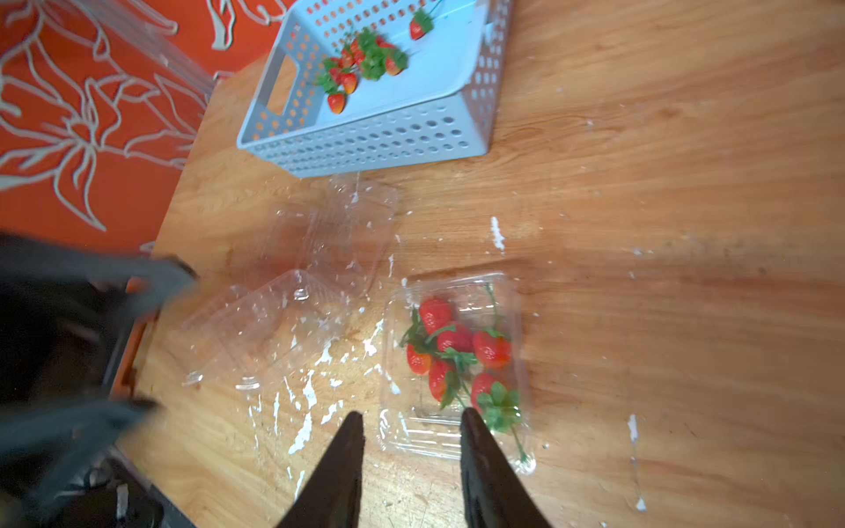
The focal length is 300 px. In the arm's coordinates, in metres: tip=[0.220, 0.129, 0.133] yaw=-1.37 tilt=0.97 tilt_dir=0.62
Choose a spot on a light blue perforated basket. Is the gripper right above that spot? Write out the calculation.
Light blue perforated basket: at (365, 150)
Where the gripper would land: (507, 408)
Gap right in the image ≈ -0.106 m
Gap up in the image ≈ 0.210 m
Image right, in the arm's axes = (cos(yaw), sin(yaw)) = (cos(-1.37), sin(-1.37)) = (0.199, -0.980)
Image up, in the arm's axes = (-sin(yaw), cos(yaw)) = (0.980, 0.199)
Move = gap right * image right + gap up * image up = -0.106 * (0.199, -0.980) + 0.210 * (0.980, 0.199) = (0.185, 0.146) m
New position = tip + move = (0.220, 0.129) + (0.185, 0.146) = (0.405, 0.275) m
Distance to move = sqrt(0.185^2 + 0.146^2) = 0.236 m
Lined up (within 0.02 m)? 0.236 >= 0.02, so no
